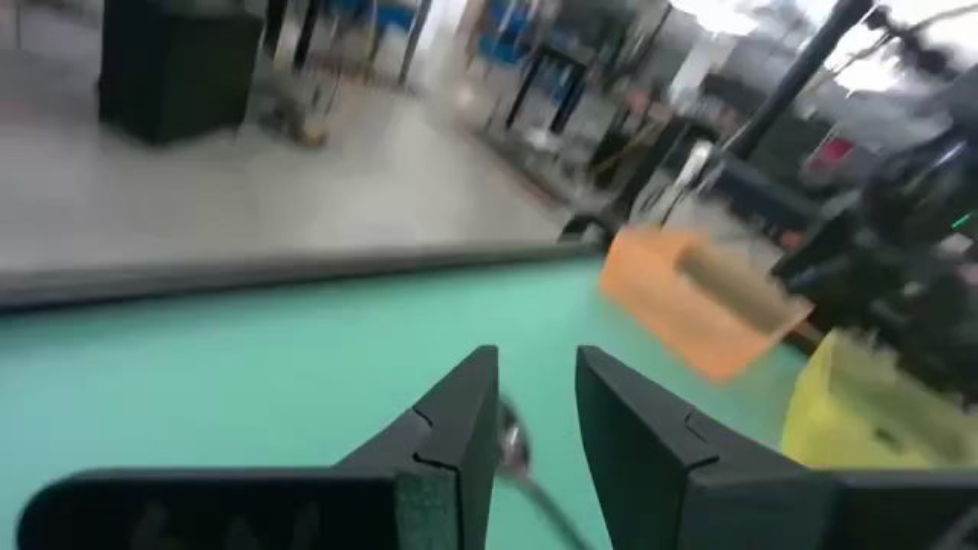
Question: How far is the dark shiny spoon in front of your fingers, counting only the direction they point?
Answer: About 5.8 in

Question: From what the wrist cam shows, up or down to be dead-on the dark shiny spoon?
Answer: Down

